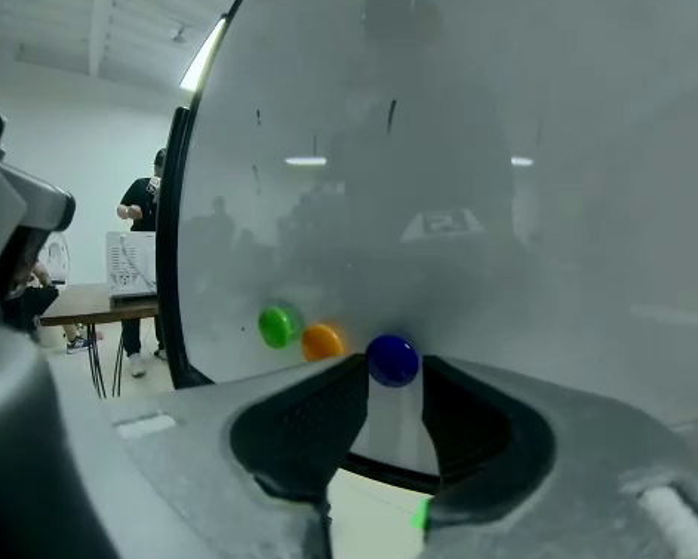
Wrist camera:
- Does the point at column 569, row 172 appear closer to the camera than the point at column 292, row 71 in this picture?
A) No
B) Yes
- B
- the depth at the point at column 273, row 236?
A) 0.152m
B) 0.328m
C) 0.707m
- A
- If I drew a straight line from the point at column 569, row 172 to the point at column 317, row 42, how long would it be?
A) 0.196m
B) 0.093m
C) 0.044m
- A
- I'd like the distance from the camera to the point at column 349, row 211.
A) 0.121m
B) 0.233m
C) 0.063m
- A
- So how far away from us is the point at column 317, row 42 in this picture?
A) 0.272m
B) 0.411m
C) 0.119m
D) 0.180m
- C
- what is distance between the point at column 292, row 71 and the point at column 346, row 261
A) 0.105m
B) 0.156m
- B
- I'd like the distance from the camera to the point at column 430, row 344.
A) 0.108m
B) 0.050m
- A
